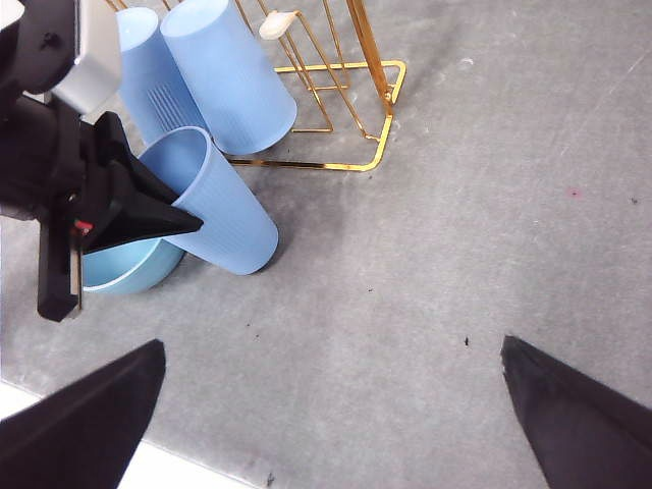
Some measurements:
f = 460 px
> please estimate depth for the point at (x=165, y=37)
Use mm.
Approximately 338 mm.
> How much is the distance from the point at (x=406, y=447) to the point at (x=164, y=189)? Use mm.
Approximately 224 mm.
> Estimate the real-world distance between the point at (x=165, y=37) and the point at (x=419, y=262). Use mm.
Approximately 250 mm.
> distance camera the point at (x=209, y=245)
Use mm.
Approximately 325 mm.
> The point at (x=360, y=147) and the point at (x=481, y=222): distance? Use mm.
Approximately 136 mm.
